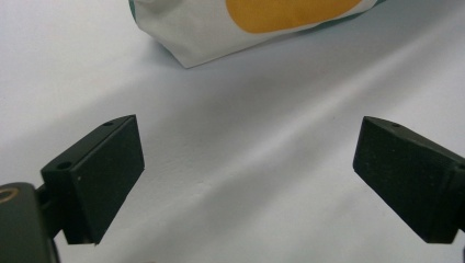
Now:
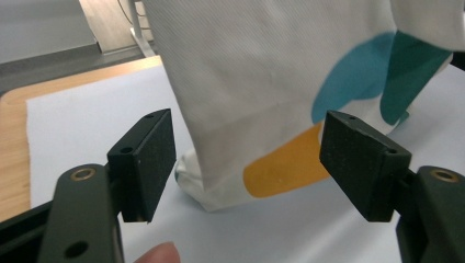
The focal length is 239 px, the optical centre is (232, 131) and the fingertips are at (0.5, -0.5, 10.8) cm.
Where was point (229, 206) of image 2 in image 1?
[215, 56]
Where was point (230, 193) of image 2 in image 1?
[211, 28]
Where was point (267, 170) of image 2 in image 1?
out of view
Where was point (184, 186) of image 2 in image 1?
[147, 24]
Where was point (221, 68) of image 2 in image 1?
out of view
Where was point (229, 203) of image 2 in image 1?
[212, 46]
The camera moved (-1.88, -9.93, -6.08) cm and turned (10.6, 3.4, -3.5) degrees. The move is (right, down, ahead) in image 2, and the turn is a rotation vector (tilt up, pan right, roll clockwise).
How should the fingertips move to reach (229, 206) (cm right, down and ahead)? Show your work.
Match in image 1: (215, 56)
Lens distortion: small
Without the rotation = (215, 56) rotated by (-10.6, -3.4, 3.5) degrees = (205, 101)
Parallax in y = 101 − 206 = -105 px
Pixels from centre = 101 − 131 = -30 px
Depth = (focal length × move down − pixels from centre × move ahead) / parallax = (239 × (-9.93) − (-30) × (-6.08)) / (-105) = (-2373.27 − 182.4) / (-105) = -2555.67 / (-105) = 24.3 cm
Right of the camera = (x − centre x) × depth / focal length = (229 − 232) × 24.3 / 239 = -0.3 cm
Down from the camera = (y − centre y) × depth / focal length = (206 − 131) × 24.3 / 239 = 7.6 cm
From the fingertips = (right, down, depth) − fingertips = (-0.3, 7.6, 24.3) − (0.5, -0.5, 10.8) = (-0.8, 8.1, 13.5) cm
Between the fingers? no
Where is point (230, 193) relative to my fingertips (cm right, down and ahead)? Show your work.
Match in image 1: (211, 28)
Lens distortion: small
Without the rotation = (211, 28) rotated by (-10.6, -3.4, 3.5) degrees = (203, 75)
Parallax in y = 75 − 193 = -118 px
Pixels from centre = 75 − 131 = -56 px
Depth = (focal length × move down − pixels from centre × move ahead) / parallax = (239 × (-9.93) − (-56) × (-6.08)) / (-118) = (-2373.27 − 340.48) / (-118) = -2713.75 / (-118) = 23.0 cm
Right of the camera = (x − centre x) × depth / focal length = (230 − 232) × 23.0 / 239 = -0.2 cm
Down from the camera = (y − centre y) × depth / focal length = (193 − 131) × 23.0 / 239 = 6.0 cm
From the fingertips = (right, down, depth) − fingertips = (-0.2, 6.0, 23.0) − (0.5, -0.5, 10.8) = (-0.7, 6.5, 12.2) cm
Between the fingers? no
